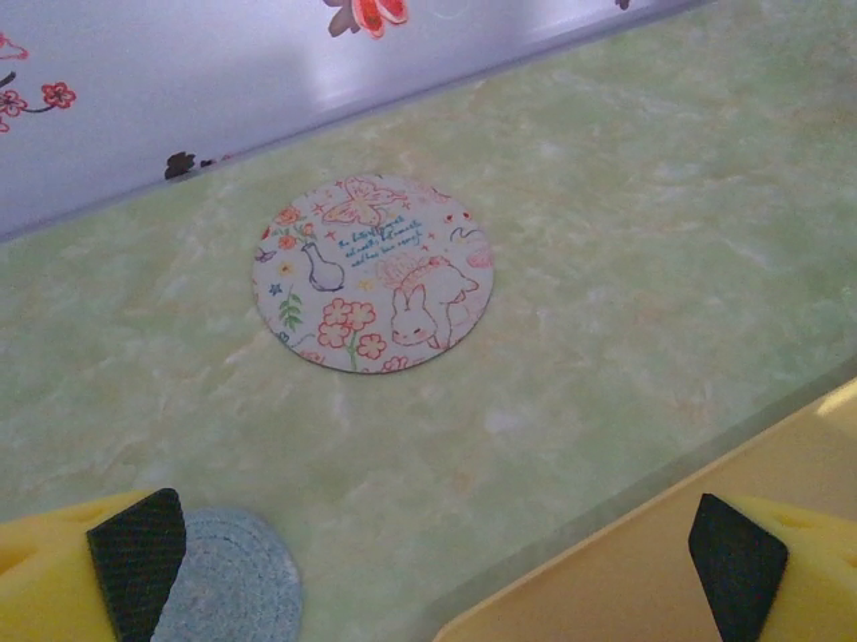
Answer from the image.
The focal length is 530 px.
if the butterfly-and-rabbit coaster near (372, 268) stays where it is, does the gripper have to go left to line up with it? yep
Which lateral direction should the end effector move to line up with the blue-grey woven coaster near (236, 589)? left
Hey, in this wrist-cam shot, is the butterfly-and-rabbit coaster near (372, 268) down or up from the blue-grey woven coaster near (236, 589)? up
